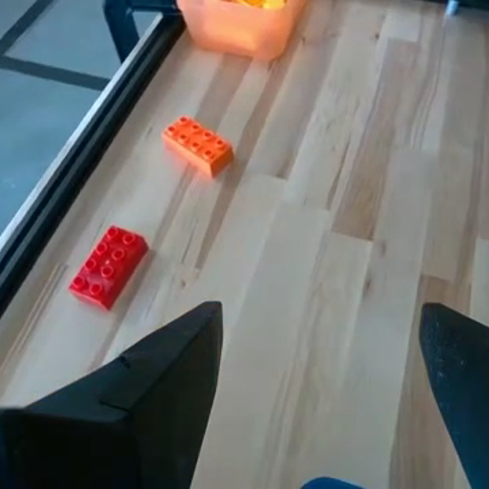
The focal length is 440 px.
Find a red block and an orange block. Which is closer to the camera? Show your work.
Red block: pixel (98, 284), depth ≈ 34.0 cm
Orange block: pixel (194, 141), depth ≈ 41.0 cm
Compare the depths: 34.0 < 41.0
Closer to the camera: red block
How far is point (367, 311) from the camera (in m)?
0.35
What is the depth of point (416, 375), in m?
0.32
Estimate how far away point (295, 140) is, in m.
0.44
